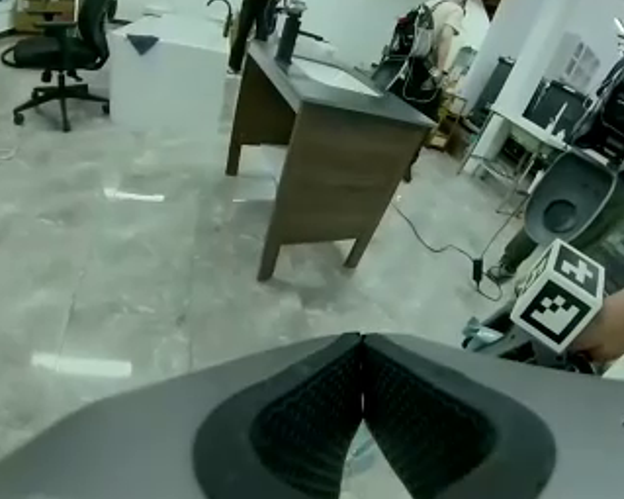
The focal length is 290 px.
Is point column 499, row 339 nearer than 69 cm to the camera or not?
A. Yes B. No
A
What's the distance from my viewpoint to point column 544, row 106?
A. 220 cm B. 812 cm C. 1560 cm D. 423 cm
A
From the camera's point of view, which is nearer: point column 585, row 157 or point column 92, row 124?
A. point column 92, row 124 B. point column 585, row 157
B
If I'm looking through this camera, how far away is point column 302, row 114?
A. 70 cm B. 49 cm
A
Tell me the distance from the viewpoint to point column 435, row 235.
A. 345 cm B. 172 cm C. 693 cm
B
